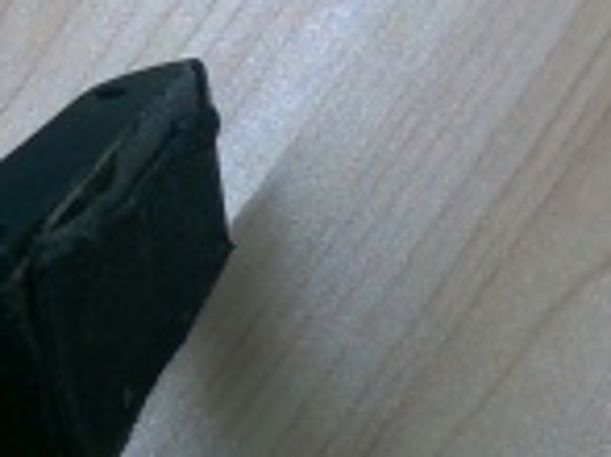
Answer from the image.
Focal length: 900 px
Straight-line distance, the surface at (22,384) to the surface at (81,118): one inch.
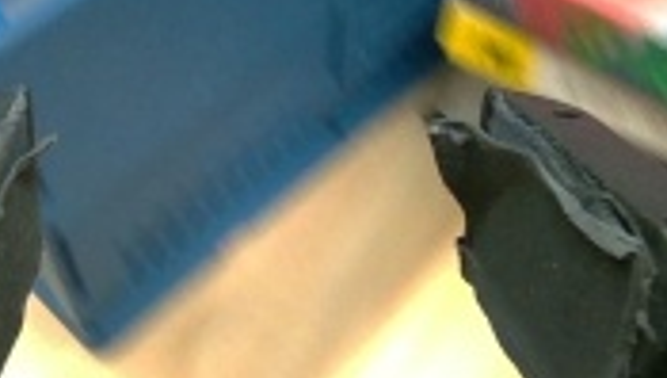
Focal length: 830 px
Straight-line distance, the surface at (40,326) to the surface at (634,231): six inches.
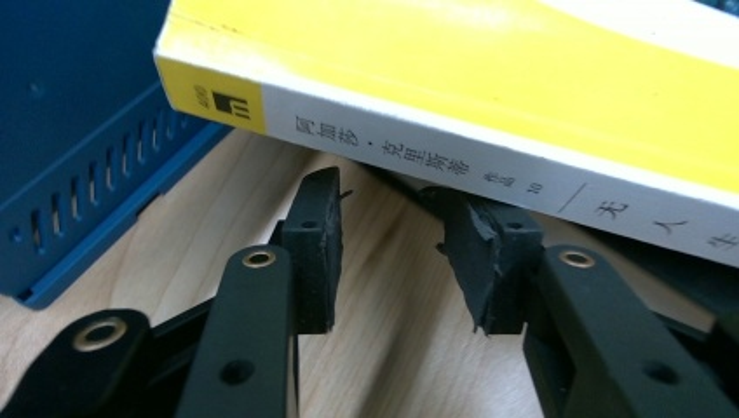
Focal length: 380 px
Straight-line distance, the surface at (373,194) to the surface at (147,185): three inches.
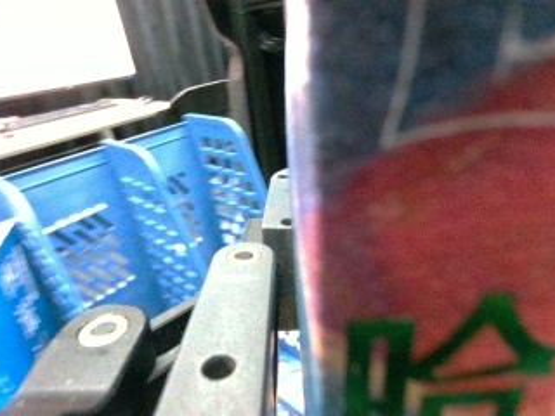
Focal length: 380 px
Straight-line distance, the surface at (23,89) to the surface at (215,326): seventy-four inches.
